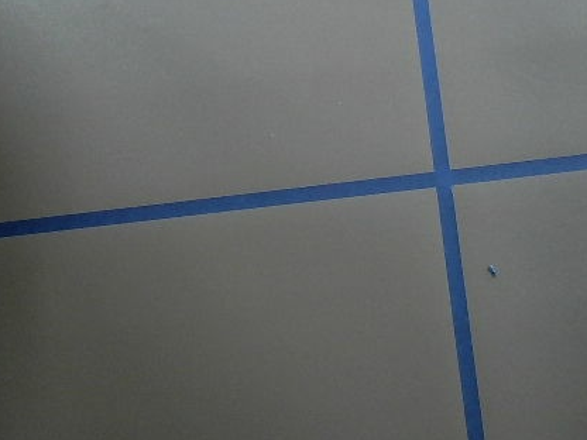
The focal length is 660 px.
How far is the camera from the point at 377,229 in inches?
16.29

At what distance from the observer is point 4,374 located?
44.7cm

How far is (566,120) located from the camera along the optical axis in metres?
0.40

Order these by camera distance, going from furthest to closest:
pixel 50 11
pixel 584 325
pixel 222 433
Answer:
pixel 50 11 > pixel 222 433 > pixel 584 325

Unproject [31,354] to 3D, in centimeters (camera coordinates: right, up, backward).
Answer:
(-16.7, -8.6, -44.5)

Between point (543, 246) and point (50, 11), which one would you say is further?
point (50, 11)

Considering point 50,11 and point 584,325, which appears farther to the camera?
point 50,11

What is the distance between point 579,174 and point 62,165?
0.34 metres

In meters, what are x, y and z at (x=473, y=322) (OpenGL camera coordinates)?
(0.111, -0.063, -0.401)

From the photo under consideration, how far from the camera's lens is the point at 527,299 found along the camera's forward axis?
1.302 feet

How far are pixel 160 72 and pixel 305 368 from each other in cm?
21.5

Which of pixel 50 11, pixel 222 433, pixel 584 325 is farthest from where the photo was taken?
pixel 50 11

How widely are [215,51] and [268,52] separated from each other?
0.04m

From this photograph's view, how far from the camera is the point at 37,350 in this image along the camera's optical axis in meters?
0.45

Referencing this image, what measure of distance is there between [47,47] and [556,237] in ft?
1.18

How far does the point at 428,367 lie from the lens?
40.4cm

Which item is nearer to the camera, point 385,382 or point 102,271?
point 385,382

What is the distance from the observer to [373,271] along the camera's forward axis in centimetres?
41.3

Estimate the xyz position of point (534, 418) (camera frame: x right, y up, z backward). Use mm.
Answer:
(145, -120, -393)

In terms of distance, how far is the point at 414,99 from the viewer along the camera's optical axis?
41.4 cm

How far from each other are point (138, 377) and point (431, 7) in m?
0.30

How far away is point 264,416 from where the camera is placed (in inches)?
16.48

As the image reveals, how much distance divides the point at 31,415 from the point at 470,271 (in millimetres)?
293
